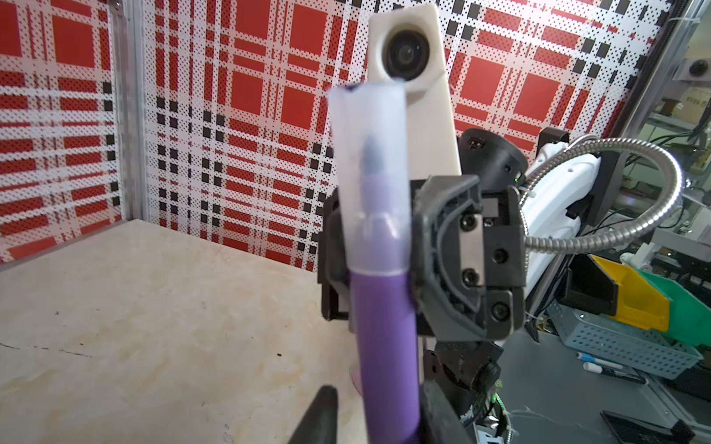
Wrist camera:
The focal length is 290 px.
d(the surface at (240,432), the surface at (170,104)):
659 millimeters
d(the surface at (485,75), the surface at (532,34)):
102 millimeters
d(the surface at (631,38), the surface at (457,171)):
677 millimeters
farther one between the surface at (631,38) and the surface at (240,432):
the surface at (631,38)
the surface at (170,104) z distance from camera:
705 millimeters
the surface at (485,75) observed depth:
585 millimeters
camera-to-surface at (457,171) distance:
145 millimeters
